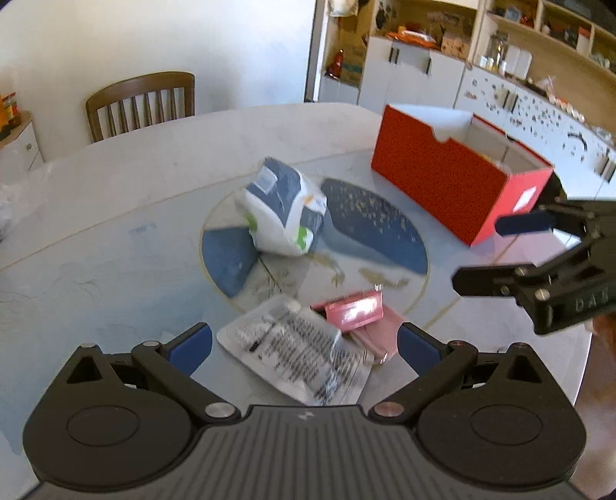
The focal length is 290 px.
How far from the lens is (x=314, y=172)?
0.403 meters

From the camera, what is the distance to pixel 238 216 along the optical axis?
31.6cm

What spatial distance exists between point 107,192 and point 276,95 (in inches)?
46.21

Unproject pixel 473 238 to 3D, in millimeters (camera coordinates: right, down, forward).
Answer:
(208, -23, 313)

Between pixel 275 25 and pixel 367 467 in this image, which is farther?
pixel 275 25

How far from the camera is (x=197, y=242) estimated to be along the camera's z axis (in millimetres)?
281

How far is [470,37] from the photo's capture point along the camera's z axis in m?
1.493

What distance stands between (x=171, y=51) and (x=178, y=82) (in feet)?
0.483

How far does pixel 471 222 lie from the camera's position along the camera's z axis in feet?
1.018

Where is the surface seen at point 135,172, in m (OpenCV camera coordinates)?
(-0.256, -0.128, 0.368)

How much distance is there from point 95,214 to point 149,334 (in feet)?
0.676

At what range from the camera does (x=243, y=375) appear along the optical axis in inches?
7.58

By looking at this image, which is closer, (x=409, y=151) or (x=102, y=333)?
(x=102, y=333)

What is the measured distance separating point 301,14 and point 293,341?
4.684ft

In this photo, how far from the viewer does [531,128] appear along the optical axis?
1.306 meters

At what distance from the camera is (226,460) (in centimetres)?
4.3

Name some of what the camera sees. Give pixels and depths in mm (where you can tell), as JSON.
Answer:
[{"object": "pink wallet", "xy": [355, 314], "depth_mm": 214}, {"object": "red box", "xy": [442, 181], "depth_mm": 330}, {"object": "table", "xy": [116, 200], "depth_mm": 318}, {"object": "round inlay", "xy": [369, 227], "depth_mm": 328}, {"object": "blue-and-white soft pack", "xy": [283, 214], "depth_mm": 258}, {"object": "clear printed sachet", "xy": [300, 354]}]

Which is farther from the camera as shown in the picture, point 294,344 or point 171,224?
point 171,224
